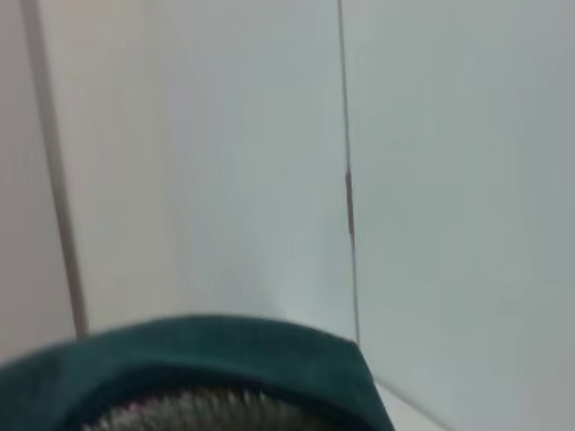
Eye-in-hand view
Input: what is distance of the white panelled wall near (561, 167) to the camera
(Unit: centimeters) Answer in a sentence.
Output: Looking through the camera, the white panelled wall near (561, 167) is about 42.9 cm away.
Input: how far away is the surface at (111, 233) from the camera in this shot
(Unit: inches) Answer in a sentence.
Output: From the lens, the surface at (111, 233) is about 45.6 in away.
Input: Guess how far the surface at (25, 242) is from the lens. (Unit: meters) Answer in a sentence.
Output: The distance between the lens and the surface at (25, 242) is 1.367 m.
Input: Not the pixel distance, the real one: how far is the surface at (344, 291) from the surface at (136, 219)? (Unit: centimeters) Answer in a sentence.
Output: The estimated distance from the surface at (136, 219) to the surface at (344, 291) is 45.3 cm.
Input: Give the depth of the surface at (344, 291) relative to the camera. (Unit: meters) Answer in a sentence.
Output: The depth of the surface at (344, 291) is 0.655 m.
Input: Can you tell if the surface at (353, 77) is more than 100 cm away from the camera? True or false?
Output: false
